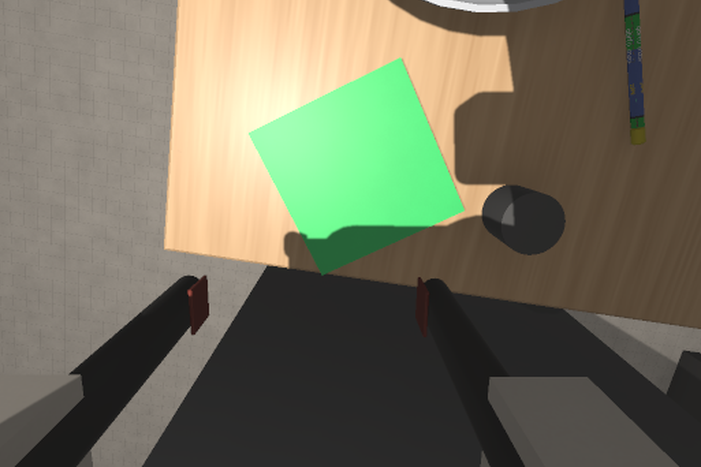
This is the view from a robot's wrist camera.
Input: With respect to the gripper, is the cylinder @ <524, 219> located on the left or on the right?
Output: Right.
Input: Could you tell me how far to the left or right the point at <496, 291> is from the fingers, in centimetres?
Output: Around 11.2 cm right.
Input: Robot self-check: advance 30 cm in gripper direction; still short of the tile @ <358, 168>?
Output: No.
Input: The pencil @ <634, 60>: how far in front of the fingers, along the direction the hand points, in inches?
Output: Around 3.8 in forward.
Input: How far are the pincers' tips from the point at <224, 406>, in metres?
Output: About 0.293 m straight-line.
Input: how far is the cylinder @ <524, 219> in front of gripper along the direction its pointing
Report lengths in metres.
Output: 0.073 m ahead.
